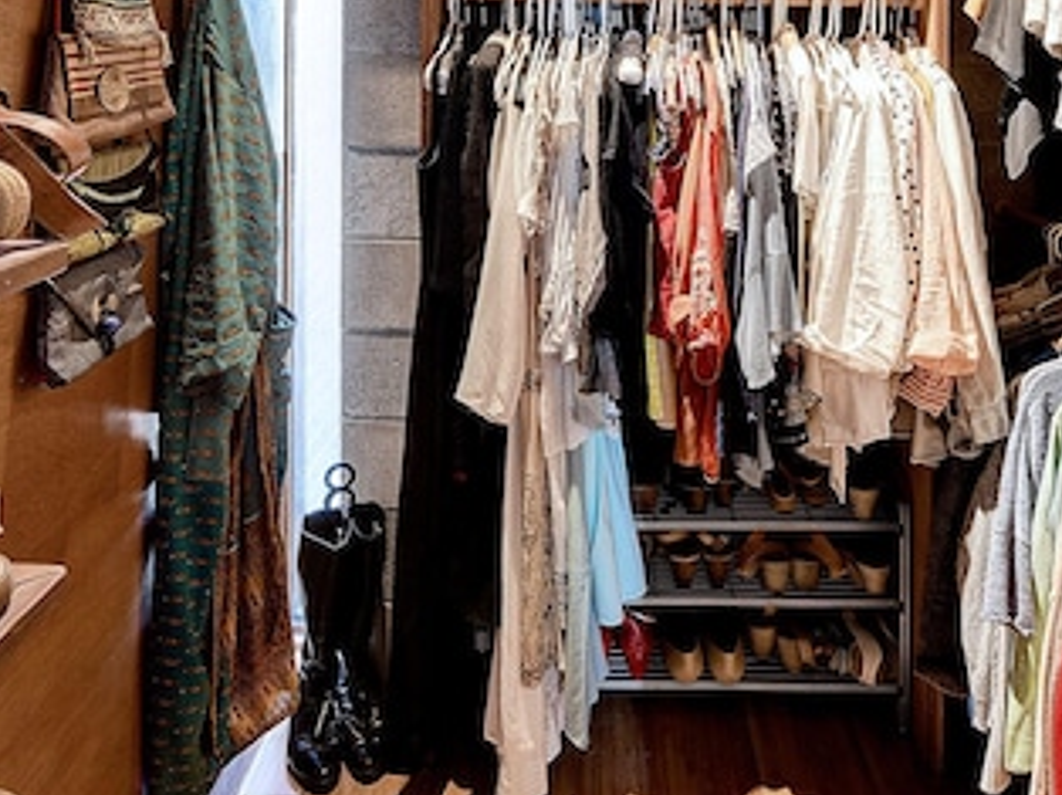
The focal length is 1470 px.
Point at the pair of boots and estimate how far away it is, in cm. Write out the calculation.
Pixel: (339, 644)
Edge pixels: (326, 793), (350, 471)
Apparent span = sqrt((350 - 326)^2 + (793 - 471)^2) = 323 px
Actual span ≈ 53.9 cm
Depth = focal length * actual span / apparent span = 1470 * 53.9 / 323 = 245.3 cm
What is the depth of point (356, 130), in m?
2.735
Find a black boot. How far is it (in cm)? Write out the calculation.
Pixel: (319, 661)
Edge pixels: (312, 793), (329, 505)
Apparent span = sqrt((329 - 312)^2 + (793 - 505)^2) = 289 px
Actual span ≈ 48.1 cm
Depth = focal length * actual span / apparent span = 1470 * 48.1 / 289 = 244.7 cm
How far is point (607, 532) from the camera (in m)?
2.371
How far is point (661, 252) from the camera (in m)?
2.216
